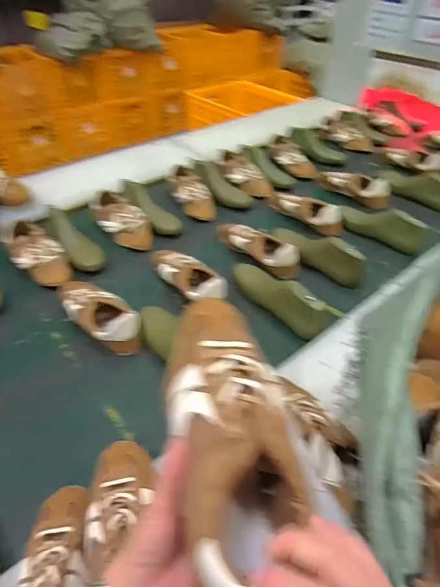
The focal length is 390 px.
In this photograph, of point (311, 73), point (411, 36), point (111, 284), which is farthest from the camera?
point (311, 73)

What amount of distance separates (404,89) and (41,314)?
1.793 meters

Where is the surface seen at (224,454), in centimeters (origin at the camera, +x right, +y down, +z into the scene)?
(0.3, 11.0, 26.6)

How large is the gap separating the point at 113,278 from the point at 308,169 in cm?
85.8

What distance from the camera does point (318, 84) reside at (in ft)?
7.030

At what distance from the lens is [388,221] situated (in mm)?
1083

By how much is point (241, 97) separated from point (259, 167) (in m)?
1.206

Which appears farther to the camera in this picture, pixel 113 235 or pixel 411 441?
pixel 113 235

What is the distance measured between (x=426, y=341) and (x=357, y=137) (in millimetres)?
1351

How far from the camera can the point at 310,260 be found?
1.007 meters

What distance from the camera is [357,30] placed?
69.49 inches

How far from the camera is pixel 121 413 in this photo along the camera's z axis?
0.723 meters

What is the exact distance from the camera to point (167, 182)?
1327 millimetres

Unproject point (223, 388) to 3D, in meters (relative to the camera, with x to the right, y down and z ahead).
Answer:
(0.003, 0.075, 0.305)

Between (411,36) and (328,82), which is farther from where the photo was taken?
(328,82)

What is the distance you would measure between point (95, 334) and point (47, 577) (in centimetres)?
43.1

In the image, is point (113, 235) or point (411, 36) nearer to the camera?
point (113, 235)

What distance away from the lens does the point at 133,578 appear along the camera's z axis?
0.270 meters

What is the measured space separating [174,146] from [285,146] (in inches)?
20.74

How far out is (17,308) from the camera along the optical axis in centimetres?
89.3

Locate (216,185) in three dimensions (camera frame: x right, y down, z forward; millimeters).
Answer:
(-12, -360, 1289)

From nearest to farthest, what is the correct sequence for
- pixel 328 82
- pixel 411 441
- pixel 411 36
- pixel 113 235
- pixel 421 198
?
pixel 411 441 → pixel 113 235 → pixel 421 198 → pixel 411 36 → pixel 328 82

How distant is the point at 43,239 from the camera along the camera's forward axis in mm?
1000
